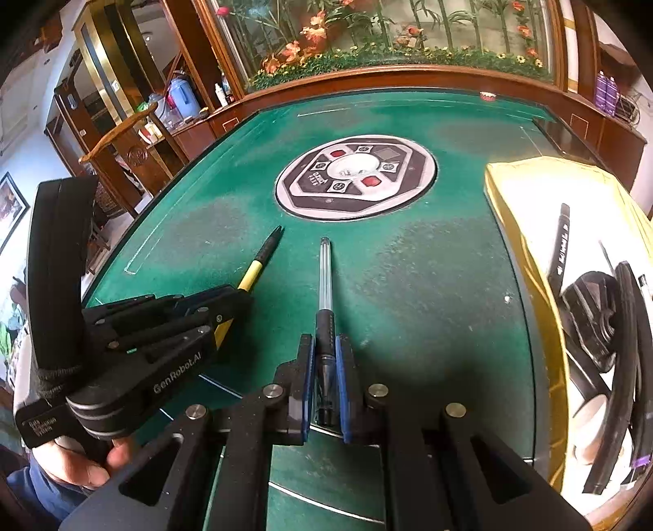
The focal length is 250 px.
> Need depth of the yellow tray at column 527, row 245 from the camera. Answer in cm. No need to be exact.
12
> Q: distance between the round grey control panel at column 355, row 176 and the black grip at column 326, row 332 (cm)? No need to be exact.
20
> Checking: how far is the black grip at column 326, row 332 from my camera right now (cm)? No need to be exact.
12
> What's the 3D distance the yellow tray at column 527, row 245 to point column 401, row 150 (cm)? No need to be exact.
21
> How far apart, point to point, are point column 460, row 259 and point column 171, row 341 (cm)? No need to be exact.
19
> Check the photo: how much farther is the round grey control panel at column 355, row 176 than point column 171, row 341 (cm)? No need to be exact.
16
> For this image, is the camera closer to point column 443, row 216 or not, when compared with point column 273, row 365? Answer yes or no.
No.
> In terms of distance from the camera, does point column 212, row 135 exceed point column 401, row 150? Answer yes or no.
Yes.
